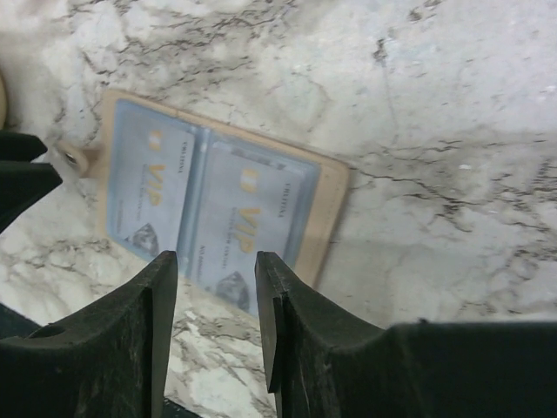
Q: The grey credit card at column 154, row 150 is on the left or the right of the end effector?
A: left
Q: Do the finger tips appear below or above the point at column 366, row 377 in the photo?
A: above
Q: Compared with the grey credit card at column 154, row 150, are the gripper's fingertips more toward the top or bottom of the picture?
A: bottom
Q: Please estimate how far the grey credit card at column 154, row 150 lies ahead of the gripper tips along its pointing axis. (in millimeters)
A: 95
